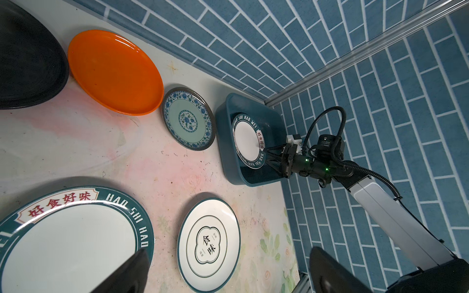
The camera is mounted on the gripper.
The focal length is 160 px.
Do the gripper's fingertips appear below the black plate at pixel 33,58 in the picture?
yes

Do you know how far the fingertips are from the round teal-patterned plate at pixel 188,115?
36.7 cm

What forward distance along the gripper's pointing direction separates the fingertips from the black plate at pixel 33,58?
20.8 cm

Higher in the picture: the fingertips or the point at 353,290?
the fingertips

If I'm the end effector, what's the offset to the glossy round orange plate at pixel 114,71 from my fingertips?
left 20.8 cm, up 8.9 cm, forward 28.6 cm

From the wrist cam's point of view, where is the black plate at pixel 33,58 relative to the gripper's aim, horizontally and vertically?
left 26.9 cm, up 10.5 cm

